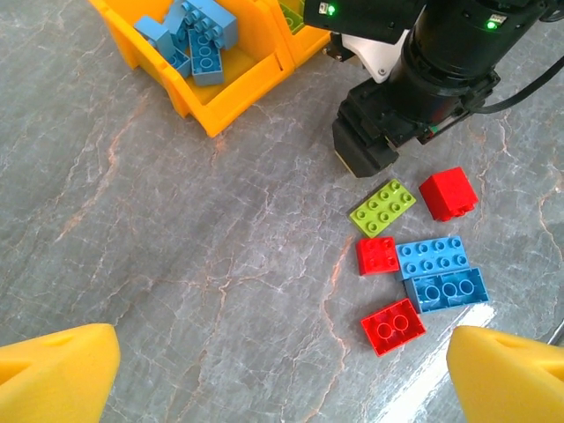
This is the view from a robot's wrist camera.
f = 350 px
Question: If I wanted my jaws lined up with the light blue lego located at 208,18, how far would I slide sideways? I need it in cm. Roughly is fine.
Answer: Left by 8 centimetres

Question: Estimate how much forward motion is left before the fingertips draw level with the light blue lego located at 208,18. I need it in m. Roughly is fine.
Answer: Approx. 0.33 metres

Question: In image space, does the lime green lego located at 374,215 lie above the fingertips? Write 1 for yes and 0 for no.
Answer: 1

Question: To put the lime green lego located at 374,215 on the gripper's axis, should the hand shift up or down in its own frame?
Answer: Down

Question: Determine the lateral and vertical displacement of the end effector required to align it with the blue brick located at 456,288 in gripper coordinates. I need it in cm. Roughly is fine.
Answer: Right by 15 centimetres, down by 12 centimetres

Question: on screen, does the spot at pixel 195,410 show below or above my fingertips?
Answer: Below

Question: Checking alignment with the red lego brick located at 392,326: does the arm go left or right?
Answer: Right

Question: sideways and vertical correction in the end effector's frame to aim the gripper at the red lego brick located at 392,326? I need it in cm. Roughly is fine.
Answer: Right by 9 centimetres, down by 15 centimetres

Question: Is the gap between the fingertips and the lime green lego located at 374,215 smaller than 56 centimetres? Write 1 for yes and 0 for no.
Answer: 1

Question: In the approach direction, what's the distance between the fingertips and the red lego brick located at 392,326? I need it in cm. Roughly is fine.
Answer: Approx. 16 centimetres

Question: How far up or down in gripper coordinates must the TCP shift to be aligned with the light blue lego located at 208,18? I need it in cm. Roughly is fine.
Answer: Up by 10 centimetres

